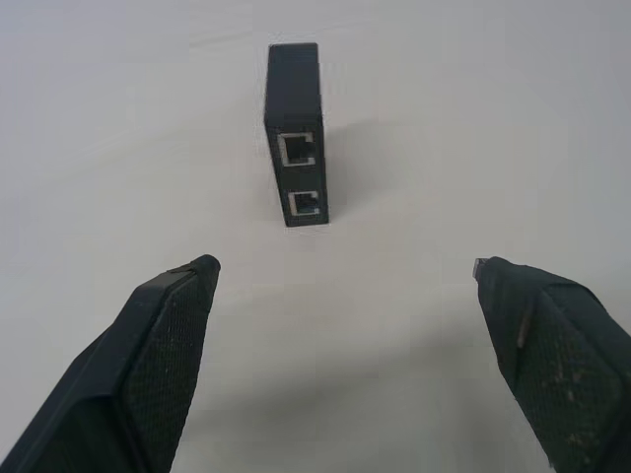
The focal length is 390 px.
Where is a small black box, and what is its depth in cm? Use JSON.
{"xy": [294, 128], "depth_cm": 12.1}
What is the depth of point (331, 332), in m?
0.117
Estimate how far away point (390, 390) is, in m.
0.101
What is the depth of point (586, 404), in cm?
6.1
